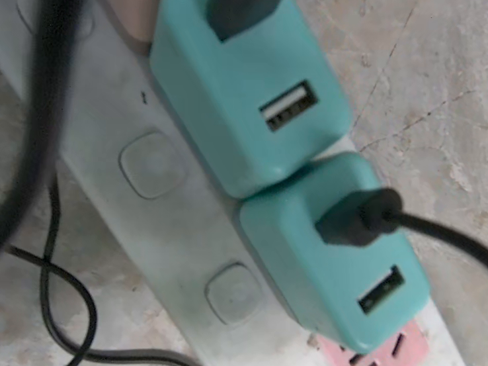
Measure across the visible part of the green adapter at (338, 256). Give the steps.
Actual size ~ 4.1 cm
Endpoints: (294, 176), (385, 340)
Size in pixels = sqrt((385 - 294)**2 + (340 - 176)**2) = 188 px
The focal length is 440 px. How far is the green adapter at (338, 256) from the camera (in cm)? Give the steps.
Distance = focal length * actual size / size in pixels = 440 * 4.1 / 188 = 9.6 cm
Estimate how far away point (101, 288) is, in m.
0.149
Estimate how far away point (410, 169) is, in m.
0.191
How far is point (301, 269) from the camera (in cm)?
9.9
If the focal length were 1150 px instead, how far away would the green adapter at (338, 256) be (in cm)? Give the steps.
Distance = focal length * actual size / size in pixels = 1150 * 4.1 / 188 = 25.1 cm
